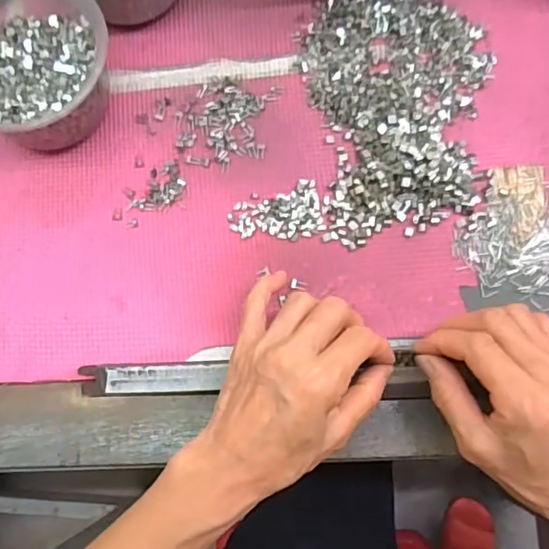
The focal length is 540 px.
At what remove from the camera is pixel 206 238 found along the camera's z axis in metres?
0.394

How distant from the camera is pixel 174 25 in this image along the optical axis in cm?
45.4

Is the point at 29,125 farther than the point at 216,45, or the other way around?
the point at 216,45

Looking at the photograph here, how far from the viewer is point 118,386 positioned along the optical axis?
1.179 feet

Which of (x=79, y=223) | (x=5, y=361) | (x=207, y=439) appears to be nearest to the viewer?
(x=207, y=439)

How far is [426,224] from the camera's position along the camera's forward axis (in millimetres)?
388

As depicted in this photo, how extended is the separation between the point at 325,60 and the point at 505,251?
0.193 m

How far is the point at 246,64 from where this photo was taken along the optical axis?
0.440 metres

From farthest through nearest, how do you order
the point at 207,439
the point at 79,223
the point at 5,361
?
the point at 79,223 → the point at 5,361 → the point at 207,439

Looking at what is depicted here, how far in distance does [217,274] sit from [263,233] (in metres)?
0.044

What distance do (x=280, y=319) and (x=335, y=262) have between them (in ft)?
0.277

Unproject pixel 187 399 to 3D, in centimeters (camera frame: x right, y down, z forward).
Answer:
(-6.0, 8.8, 36.4)

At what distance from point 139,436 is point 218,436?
0.090m

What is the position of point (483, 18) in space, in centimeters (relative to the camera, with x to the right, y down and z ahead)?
(15.3, -18.3, 43.9)

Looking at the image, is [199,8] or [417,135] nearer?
[417,135]

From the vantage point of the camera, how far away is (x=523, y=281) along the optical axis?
0.371m

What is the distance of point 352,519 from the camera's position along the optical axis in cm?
56.1

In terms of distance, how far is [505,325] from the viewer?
0.302m

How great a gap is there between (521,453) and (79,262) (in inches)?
12.23

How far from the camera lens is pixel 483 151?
0.405 meters

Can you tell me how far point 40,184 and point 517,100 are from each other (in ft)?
1.159

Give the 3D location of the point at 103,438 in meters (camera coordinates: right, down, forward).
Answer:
(-0.118, 0.115, 0.359)

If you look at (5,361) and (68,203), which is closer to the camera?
(5,361)
